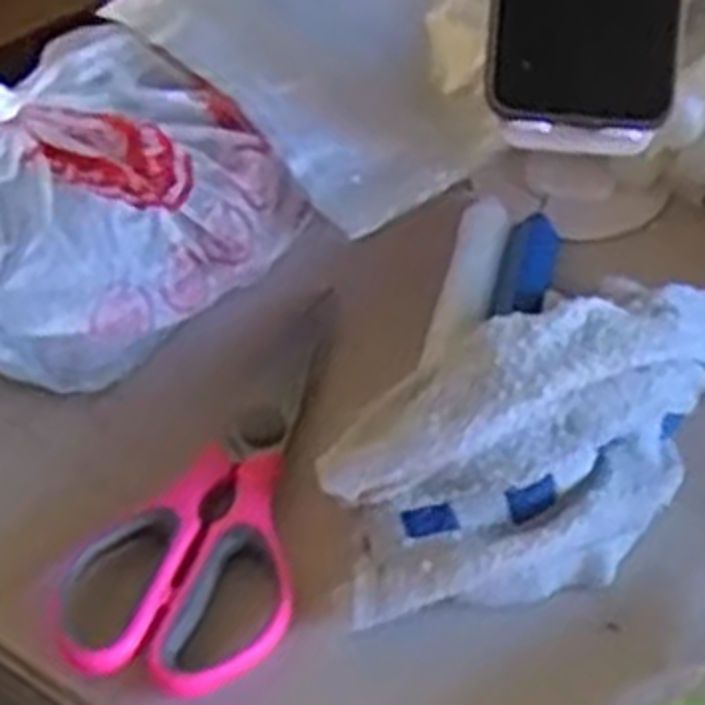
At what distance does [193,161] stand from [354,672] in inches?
9.04

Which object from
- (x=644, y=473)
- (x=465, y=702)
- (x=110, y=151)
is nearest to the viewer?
(x=465, y=702)

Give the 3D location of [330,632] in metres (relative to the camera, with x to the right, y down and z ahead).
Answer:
(-0.008, 0.094, 0.454)

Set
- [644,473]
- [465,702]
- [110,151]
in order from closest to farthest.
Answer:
[465,702] → [644,473] → [110,151]

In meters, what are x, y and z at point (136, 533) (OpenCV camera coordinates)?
(-0.076, 0.065, 0.490)

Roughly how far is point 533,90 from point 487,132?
4.9 cm

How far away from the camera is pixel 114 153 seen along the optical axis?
568 mm

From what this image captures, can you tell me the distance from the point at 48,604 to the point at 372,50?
1.009 ft

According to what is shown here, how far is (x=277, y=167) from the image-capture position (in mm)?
582

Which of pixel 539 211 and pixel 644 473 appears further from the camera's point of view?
pixel 539 211

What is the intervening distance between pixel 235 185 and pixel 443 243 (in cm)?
9.5

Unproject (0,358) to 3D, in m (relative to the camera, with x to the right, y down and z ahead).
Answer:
(-0.130, 0.003, 0.532)

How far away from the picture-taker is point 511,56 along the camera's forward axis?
1.952 ft

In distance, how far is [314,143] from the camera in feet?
1.918

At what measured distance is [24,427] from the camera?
55.3 centimetres

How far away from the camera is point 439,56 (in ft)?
2.185

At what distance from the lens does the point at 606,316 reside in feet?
1.621

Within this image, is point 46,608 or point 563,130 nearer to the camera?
point 46,608

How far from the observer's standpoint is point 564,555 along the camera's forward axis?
0.455 m

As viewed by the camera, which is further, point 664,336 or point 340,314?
point 340,314

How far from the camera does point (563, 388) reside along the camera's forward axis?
0.469 m

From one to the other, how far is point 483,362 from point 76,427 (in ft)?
0.571

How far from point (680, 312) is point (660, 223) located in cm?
14.6
